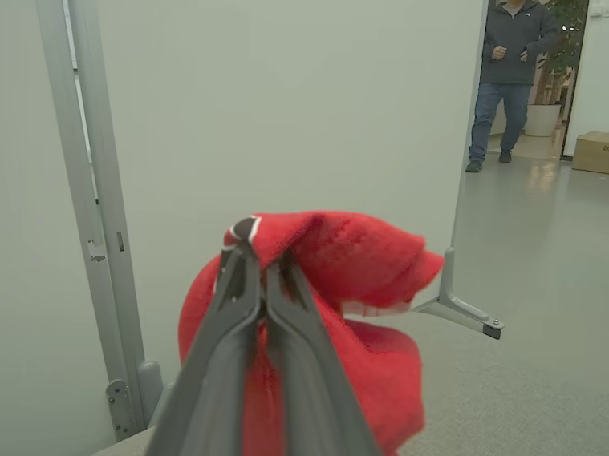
The vector from the pale partition wall at (x=297, y=75) to the metal post at (x=90, y=197) has a length of 44 cm.
The vector from the point at (x=537, y=212) to the point at (x=5, y=227) has a length of 330 cm.
The vector from the point at (x=16, y=209) to the point at (x=496, y=254) has a length of 229 cm.
The vector from the point at (x=586, y=365) to the point at (x=9, y=342) has a length of 171 cm.
